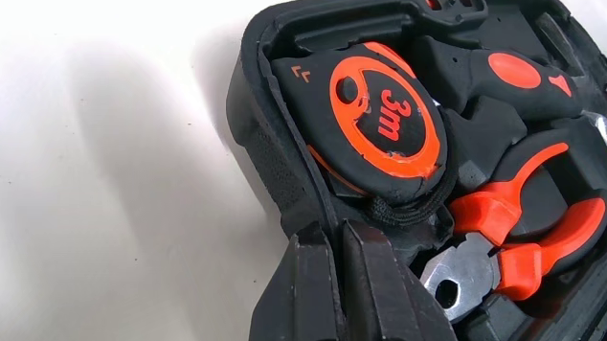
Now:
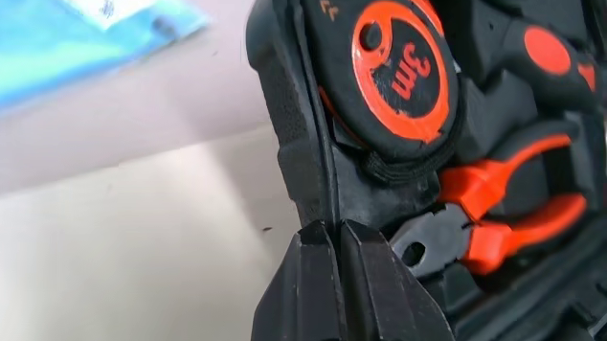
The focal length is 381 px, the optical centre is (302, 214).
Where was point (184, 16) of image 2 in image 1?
out of view
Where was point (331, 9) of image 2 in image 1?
moved
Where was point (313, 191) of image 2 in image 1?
moved
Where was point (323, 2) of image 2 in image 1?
moved
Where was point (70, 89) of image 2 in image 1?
out of view
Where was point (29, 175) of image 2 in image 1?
out of view
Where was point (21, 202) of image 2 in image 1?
out of view
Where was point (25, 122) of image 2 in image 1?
out of view
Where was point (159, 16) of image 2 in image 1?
out of view
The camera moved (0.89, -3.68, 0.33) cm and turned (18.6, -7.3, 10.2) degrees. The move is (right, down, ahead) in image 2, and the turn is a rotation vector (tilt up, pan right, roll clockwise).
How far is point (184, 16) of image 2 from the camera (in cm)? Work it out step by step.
Match in image 1: out of view, so can't triangulate
Depth ≈ 25.8 cm
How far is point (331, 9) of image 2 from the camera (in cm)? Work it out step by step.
Match in image 1: it moved, so can't triangulate
Depth ≈ 10.4 cm
